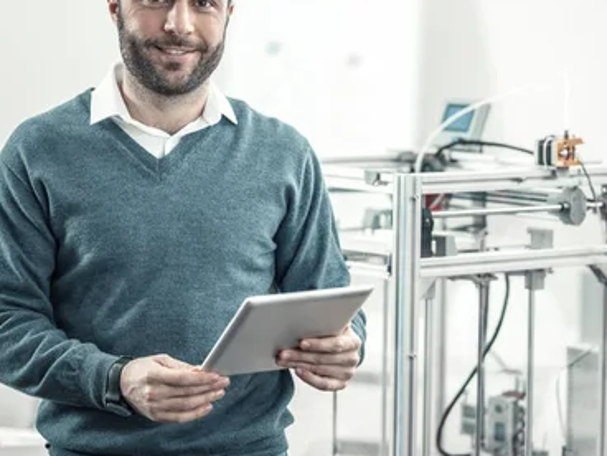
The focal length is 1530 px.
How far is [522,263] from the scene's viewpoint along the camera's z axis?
247 cm

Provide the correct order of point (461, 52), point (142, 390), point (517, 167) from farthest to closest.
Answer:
point (461, 52) > point (517, 167) > point (142, 390)

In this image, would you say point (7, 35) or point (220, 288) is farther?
point (7, 35)

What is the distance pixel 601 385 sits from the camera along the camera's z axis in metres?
2.63

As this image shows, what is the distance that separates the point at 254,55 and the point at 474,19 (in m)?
0.85

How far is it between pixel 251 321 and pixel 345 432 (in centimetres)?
250

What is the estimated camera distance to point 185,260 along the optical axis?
77.3 inches

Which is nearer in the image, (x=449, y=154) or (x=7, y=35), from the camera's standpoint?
(x=449, y=154)

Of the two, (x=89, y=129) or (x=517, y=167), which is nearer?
(x=89, y=129)

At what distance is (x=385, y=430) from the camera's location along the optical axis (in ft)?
9.25

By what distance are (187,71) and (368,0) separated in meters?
3.84

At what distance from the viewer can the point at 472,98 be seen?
5867mm

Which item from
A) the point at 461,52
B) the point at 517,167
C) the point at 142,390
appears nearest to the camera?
the point at 142,390

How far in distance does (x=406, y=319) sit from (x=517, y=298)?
262 centimetres

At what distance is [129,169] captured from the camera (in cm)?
199

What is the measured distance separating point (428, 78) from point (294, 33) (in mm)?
537

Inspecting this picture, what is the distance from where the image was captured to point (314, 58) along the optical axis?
581cm

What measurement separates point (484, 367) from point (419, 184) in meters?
0.46

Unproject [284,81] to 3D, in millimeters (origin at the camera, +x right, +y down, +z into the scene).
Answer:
(-72, -555, 5811)

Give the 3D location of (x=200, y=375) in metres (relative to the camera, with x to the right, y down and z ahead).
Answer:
(-0.12, 0.18, 1.83)

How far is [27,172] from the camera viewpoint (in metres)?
1.98

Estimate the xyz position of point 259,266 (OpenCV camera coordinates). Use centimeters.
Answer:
(-6, 5, 204)

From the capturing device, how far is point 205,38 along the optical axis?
1.97 meters
